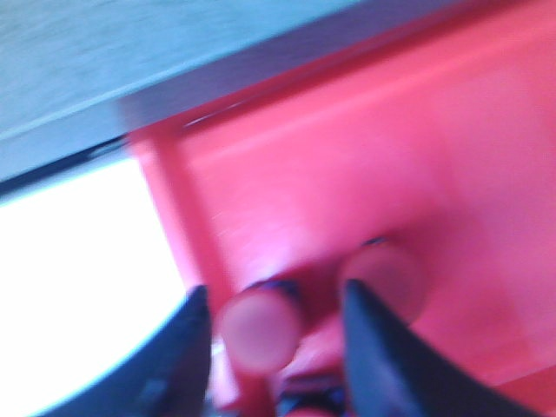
**Question:** Is pixel (36, 51) or is pixel (499, 129) the farther one from the camera?
**Answer:** Pixel (499, 129)

**Question:** Length of the straight line joining pixel (499, 129) and pixel (519, 70)?
**Answer:** 4.0 centimetres

**Question:** Check whether the distance from the camera to pixel (519, 70) exceeds 13 centimetres. (yes/no)
**Answer:** Yes

**Question:** Pixel (545, 232) is further than pixel (218, 339) by how much?
**Answer:** 16.8 centimetres

